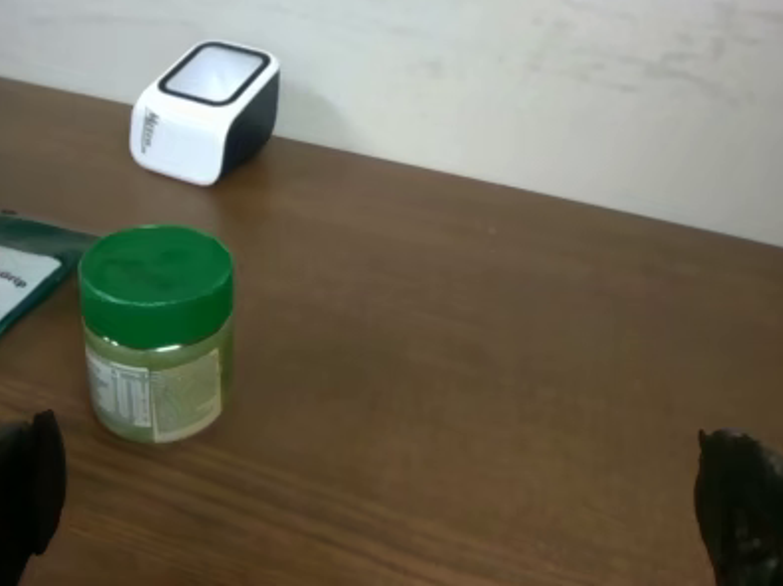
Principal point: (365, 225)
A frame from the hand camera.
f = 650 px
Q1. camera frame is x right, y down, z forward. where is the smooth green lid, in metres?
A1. (-0.090, 0.019, 0.280)

